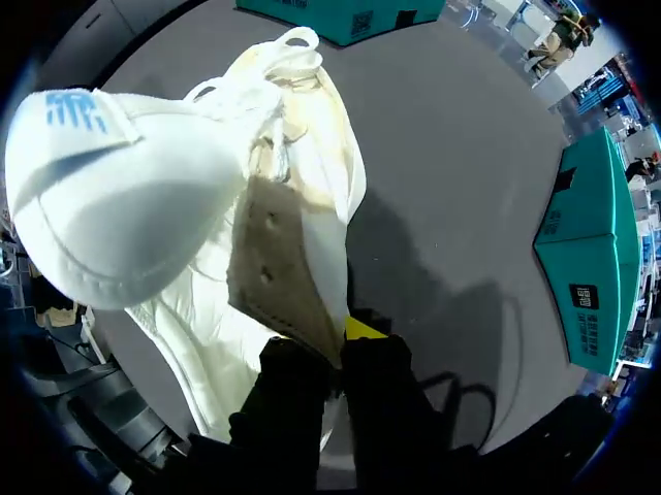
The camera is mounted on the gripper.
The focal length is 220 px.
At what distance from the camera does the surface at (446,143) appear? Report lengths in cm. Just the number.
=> 22.2
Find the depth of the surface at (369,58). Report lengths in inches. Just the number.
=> 9.2
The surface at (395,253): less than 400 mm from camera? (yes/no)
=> yes
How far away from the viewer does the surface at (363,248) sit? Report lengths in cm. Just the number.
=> 20.8
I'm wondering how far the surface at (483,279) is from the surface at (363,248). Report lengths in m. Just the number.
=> 0.151
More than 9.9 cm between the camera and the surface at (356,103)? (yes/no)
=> yes
